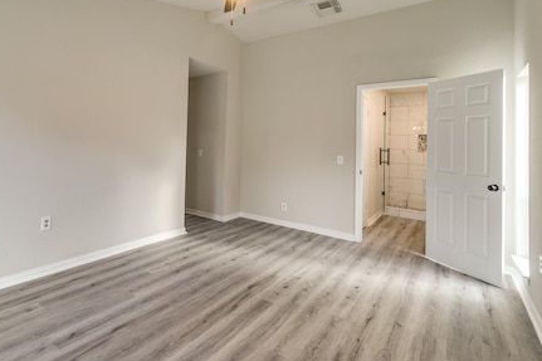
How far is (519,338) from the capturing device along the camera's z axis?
8.01 ft

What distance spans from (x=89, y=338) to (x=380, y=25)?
15.0 ft

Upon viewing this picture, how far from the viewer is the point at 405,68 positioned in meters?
3.92

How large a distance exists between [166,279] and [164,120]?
6.59 ft

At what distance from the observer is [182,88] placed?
3.94 meters

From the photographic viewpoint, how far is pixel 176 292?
265 cm

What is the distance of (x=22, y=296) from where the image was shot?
2357mm

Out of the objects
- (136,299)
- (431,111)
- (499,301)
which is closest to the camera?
(136,299)

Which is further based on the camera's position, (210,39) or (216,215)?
(216,215)

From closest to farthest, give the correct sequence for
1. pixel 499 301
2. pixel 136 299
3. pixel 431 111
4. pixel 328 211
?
1. pixel 136 299
2. pixel 499 301
3. pixel 431 111
4. pixel 328 211

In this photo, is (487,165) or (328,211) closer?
(487,165)

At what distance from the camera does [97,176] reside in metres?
3.08

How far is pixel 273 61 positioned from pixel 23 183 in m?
3.83

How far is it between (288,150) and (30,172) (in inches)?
134

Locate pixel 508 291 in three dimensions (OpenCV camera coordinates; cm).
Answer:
(213, 98, 320)

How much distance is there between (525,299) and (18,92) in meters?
4.79

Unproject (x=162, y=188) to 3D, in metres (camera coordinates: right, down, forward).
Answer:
(-1.49, 0.09, 3.87)

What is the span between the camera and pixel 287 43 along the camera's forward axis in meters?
4.65

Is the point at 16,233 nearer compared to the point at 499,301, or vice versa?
the point at 16,233

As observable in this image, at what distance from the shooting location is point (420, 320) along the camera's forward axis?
2576mm

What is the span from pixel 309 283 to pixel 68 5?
367cm

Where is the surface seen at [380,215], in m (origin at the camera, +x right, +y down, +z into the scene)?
(1.98, 0.61, 6.09)

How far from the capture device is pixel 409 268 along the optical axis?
11.8 ft
